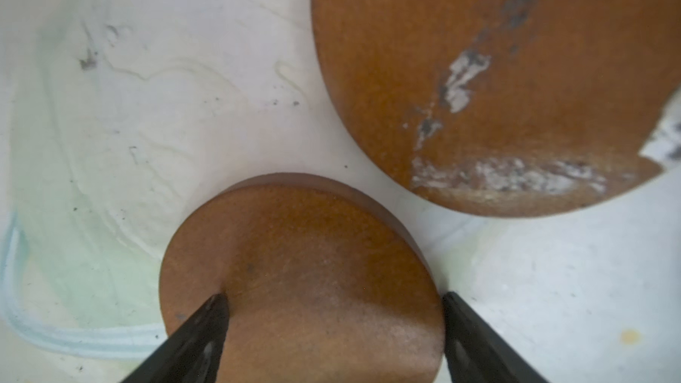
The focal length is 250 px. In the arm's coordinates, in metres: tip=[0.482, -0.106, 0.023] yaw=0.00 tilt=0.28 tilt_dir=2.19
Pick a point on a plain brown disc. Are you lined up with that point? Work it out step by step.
Plain brown disc: at (303, 279)
Spot straight below the gripper: (332, 311)
Offset right in the picture ~ -0.010 m
Offset up in the picture ~ 0.015 m
Picture right, in the arm's axes = (cos(yaw), sin(yaw)) = (cos(0.00), sin(0.00)) = (1.000, 0.000)
Picture up, in the arm's axes = (-sin(yaw), cos(yaw)) = (0.000, 1.000)
Move = offset right * picture right + offset up * picture up = -0.010 * (1.000, 0.000) + 0.015 * (0.000, 1.000) = (-0.010, 0.015) m
Target = tip + move = (0.482, -0.106) + (-0.010, 0.015) = (0.472, -0.091) m
Length of the move = sqrt((-0.010)**2 + 0.015**2) = 0.018 m
Lined up (within 0.02 m)? 0.018 < 0.02, so yes
